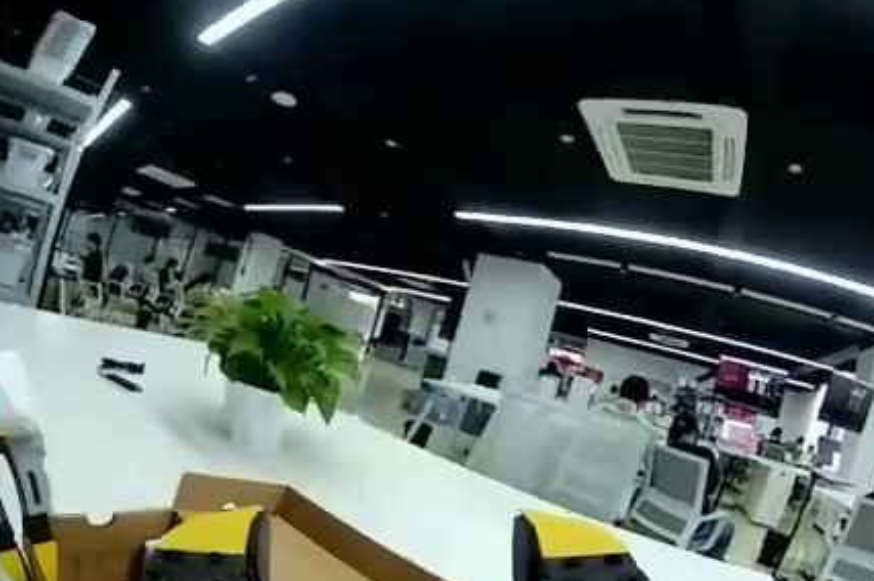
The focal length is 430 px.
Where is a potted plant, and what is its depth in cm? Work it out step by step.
Pixel: (281, 359)
Endpoints: (260, 291), (298, 412)
Apparent size = sqrt((298 - 260)^2 + (412 - 291)^2) = 127 px
Actual size: about 24.6 cm
Depth = focal length * actual size / apparent size = 430 * 24.6 / 127 = 83.3 cm
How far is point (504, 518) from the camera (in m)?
0.811
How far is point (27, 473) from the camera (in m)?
0.228
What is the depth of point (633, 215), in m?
3.114
